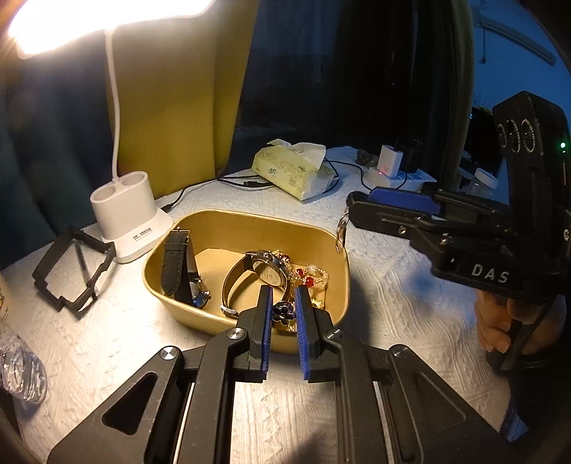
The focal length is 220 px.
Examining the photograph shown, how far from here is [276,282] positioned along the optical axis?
20.8 centimetres

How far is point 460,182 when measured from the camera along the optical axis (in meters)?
0.81

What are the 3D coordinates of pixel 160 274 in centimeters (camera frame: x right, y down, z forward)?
(-11.0, 3.7, 17.3)

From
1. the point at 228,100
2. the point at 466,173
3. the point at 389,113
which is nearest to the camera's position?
the point at 228,100

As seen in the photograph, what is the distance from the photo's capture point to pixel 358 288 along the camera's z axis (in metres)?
0.22

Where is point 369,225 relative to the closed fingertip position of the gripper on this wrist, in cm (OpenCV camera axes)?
(5.7, -4.0, 0.5)

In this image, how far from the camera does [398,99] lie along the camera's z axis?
0.73 meters

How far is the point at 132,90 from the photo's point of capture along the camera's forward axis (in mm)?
202

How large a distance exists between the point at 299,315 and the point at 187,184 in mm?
346

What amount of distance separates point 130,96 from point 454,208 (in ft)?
1.30

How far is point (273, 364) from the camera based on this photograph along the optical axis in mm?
156

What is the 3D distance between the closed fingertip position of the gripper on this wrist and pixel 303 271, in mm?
92

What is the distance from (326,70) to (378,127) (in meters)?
0.34

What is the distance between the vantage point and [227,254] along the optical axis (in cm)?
24.2

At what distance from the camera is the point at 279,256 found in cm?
22.5

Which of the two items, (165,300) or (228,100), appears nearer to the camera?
(165,300)

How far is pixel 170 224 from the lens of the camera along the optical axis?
27.0 cm

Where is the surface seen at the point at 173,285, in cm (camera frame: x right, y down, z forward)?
(-7.6, 3.7, 13.7)

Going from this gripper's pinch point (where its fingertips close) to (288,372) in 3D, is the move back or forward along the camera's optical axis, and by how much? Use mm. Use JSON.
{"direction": "forward", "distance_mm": 21}

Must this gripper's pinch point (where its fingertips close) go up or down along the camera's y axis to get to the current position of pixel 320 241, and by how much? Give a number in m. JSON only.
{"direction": "up", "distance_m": 0.027}

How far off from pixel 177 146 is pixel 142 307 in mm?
248

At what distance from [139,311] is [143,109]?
26.7 centimetres

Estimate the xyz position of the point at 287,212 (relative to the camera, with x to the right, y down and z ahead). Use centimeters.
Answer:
(0.7, -3.0, 32.8)

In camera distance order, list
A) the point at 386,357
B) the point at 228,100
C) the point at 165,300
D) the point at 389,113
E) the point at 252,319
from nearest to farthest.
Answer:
the point at 386,357
the point at 252,319
the point at 165,300
the point at 228,100
the point at 389,113

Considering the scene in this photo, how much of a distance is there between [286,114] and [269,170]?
21.0cm

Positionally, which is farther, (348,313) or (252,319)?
(348,313)
